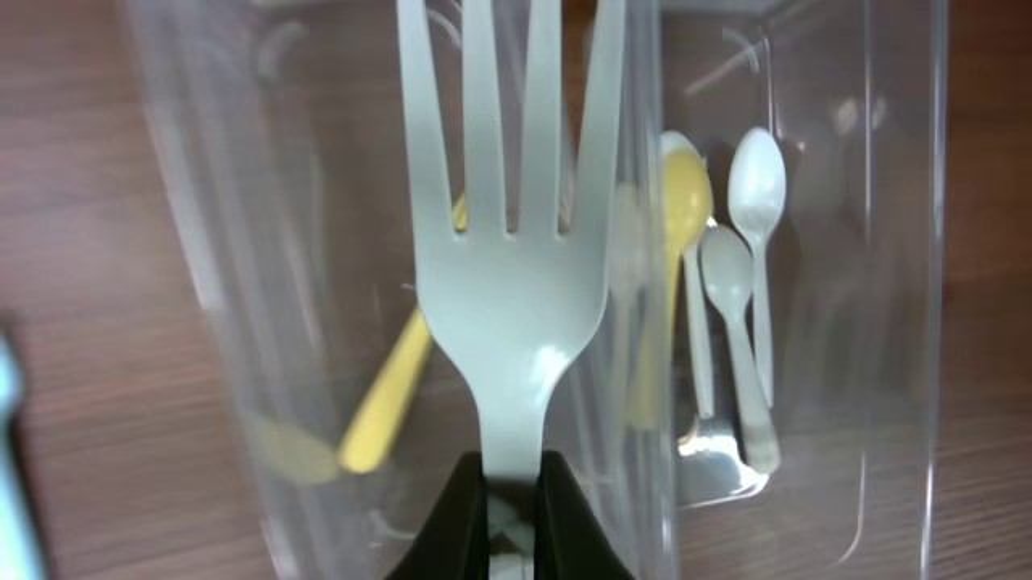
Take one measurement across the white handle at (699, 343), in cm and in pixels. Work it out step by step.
Real span ~ 10.9 cm
Endpoints: (690, 246), (707, 417)
Apparent span = sqrt((707 - 690)**2 + (417 - 246)**2) = 172 px
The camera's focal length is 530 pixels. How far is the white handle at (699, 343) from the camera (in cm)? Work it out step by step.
Distance = focal length * real span / apparent span = 530 * 10.9 / 172 = 33.6 cm
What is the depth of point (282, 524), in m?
0.286
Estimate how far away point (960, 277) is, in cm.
35.5
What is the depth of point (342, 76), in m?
0.271
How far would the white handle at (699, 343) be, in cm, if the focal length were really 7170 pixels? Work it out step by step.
Distance = focal length * real span / apparent span = 7170 * 10.9 / 172 = 454.4 cm
